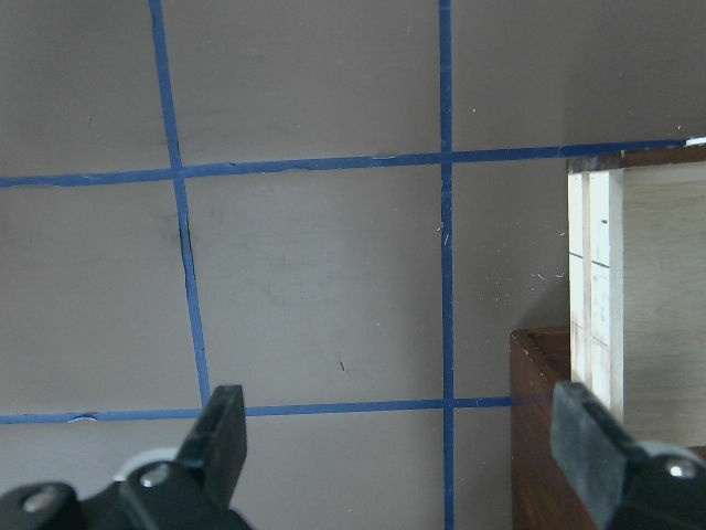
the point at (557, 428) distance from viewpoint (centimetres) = 14.0
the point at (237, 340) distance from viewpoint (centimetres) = 49.2
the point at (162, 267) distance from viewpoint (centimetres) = 47.6
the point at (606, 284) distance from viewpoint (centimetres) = 30.6
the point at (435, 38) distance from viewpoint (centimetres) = 42.8
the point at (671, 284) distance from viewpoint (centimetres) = 35.1
